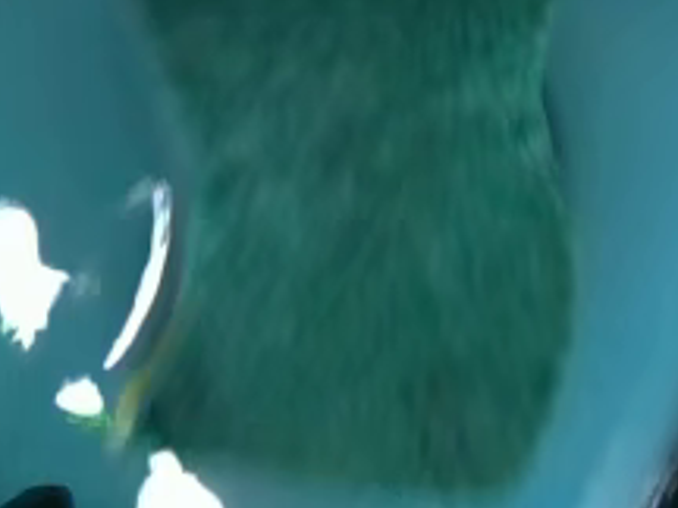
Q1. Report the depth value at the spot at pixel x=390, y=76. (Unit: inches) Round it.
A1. 7

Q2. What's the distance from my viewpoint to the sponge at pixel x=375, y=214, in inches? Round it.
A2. 7

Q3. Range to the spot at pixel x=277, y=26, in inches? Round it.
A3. 7

